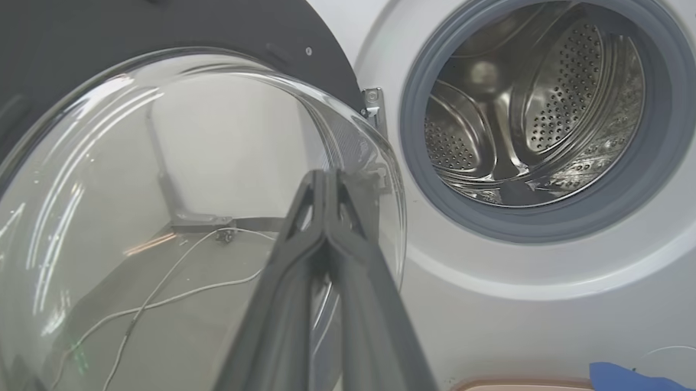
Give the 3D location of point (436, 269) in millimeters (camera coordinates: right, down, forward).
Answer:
(125, 105, 551)

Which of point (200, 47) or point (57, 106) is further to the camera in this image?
point (200, 47)

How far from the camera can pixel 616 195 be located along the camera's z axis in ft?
1.571

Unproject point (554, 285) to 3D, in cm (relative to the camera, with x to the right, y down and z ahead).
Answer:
(29.0, 12.6, 54.0)

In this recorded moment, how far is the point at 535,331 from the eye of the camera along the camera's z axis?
0.564m

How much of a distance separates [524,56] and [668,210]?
0.412 meters

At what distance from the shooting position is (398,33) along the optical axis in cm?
42.7

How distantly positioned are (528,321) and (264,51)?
0.519 meters

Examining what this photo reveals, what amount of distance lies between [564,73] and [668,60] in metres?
0.379

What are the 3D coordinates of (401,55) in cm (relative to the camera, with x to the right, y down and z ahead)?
(6.4, -17.0, 43.8)

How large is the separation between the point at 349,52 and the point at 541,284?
417 mm

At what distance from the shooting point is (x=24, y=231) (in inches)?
6.63

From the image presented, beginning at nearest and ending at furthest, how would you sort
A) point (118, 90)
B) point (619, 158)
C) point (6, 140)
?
1. point (6, 140)
2. point (118, 90)
3. point (619, 158)

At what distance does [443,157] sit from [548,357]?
17.31 inches

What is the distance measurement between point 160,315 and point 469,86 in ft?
2.416

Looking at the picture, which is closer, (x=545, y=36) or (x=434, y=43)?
(x=434, y=43)

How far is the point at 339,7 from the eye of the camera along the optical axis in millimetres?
407

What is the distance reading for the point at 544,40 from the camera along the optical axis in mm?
719

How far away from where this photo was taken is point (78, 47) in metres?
0.175

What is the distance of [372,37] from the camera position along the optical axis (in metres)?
0.426

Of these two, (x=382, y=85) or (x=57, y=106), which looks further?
(x=382, y=85)

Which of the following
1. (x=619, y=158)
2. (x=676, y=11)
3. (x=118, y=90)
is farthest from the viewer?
(x=619, y=158)

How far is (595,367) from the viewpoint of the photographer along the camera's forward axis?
49.6cm
